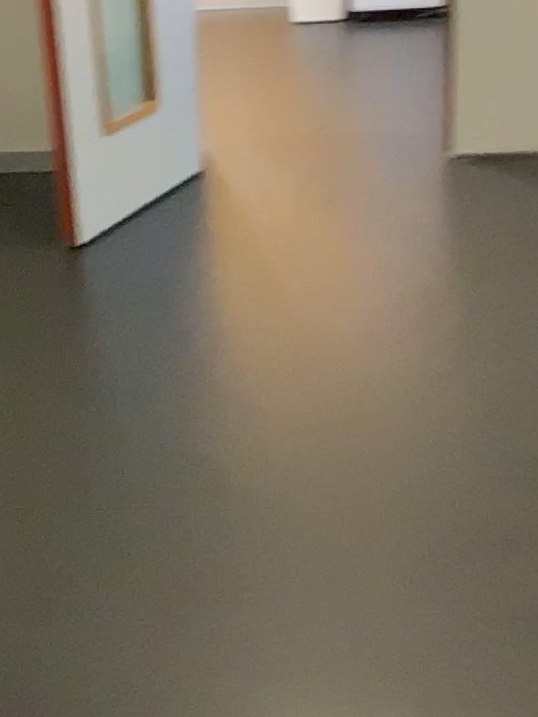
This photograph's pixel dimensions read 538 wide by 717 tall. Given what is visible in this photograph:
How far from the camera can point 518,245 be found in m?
4.29

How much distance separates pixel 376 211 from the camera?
4.68m

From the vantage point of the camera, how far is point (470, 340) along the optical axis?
3.64 m

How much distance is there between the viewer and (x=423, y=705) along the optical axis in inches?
90.6

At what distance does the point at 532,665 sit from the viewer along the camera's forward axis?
238 centimetres

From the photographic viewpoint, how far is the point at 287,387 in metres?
3.43

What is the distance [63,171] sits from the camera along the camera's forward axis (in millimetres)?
4323

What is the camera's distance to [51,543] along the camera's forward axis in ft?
9.26
